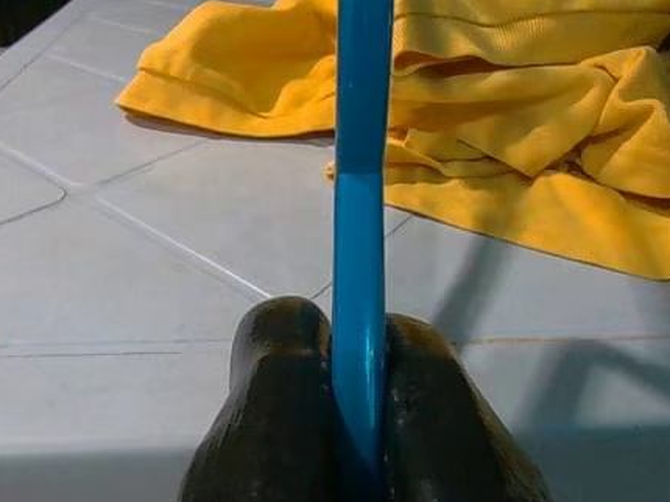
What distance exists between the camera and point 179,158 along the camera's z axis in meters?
0.261

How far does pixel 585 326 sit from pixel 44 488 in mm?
144

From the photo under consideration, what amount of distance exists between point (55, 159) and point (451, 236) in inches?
6.33

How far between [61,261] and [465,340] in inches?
4.75

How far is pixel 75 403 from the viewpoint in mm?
131

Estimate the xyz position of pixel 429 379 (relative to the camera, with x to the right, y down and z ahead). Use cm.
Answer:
(1.1, 1.5, 7.2)

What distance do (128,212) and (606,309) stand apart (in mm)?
158

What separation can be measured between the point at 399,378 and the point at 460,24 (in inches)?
8.21

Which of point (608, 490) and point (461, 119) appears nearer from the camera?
point (608, 490)

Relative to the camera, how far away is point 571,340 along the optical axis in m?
0.173

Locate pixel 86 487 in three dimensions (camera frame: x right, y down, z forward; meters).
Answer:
(-0.053, 0.051, 0.130)

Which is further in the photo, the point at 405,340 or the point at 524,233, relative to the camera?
the point at 524,233

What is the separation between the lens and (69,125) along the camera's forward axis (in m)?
0.284

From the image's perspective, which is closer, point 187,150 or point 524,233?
point 524,233

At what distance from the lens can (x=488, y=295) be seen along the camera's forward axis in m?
0.192

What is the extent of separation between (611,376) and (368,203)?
10.7 centimetres

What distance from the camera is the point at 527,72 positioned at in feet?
0.835

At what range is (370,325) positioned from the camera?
0.075 metres

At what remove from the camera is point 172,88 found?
302 mm

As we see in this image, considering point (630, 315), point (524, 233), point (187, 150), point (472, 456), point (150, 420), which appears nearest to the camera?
point (472, 456)

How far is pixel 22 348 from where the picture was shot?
147 millimetres

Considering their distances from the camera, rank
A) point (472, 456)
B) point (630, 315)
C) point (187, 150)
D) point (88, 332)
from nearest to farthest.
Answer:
point (472, 456)
point (88, 332)
point (630, 315)
point (187, 150)

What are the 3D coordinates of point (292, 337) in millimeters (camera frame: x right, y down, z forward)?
(-6, 11, 80)
